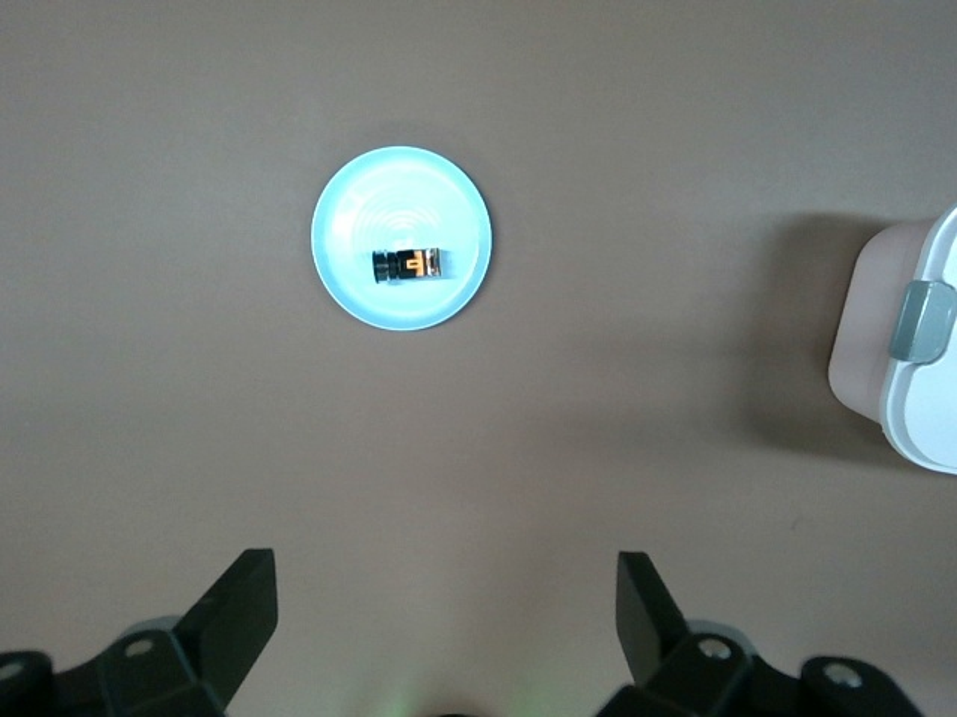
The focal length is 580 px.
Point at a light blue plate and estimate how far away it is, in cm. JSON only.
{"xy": [397, 197], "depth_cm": 59.5}
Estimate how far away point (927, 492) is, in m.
0.65
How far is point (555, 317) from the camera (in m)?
0.62
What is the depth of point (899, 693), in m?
0.09
